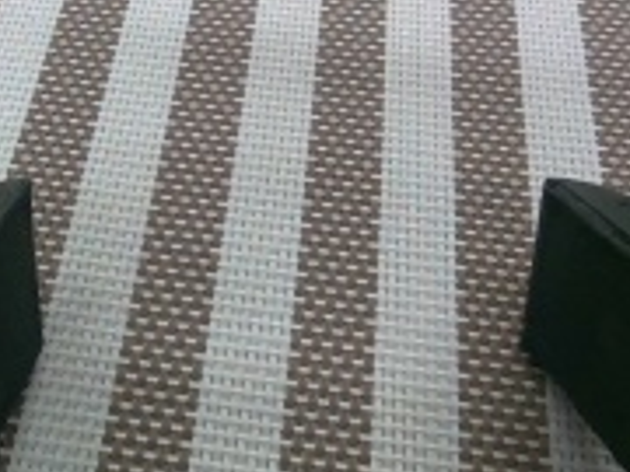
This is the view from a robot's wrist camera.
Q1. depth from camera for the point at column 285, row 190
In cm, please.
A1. roughly 11.6 centimetres

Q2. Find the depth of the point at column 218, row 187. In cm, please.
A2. roughly 11.6 centimetres

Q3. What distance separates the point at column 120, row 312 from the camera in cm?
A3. roughly 10.5 centimetres

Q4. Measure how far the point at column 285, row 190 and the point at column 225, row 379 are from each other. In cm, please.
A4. roughly 3.0 centimetres

